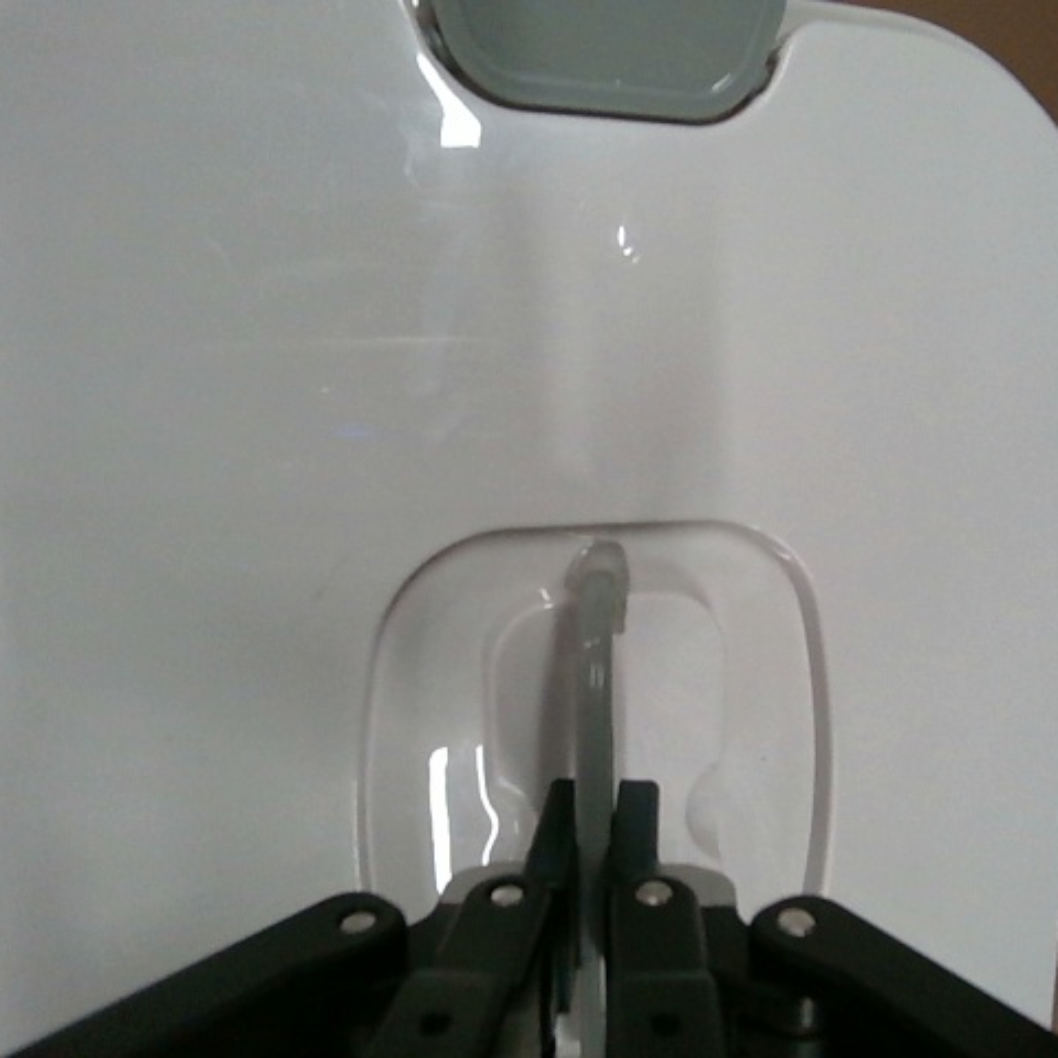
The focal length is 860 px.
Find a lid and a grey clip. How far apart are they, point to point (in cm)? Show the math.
Lid: at (232, 395), depth ≈ 15.1 cm
Grey clip: at (602, 56), depth ≈ 15.2 cm
Offset across the image ≈ 9.0 cm
Depth offset = 15.2 - 15.1 = 0.1 cm
Straight-line distance = √(offset across the image² + depth offset²) = √(9.0² + 0.1²) = 9.0 cm
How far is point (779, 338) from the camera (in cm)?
17.1
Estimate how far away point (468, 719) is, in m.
0.173
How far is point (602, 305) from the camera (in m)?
0.163
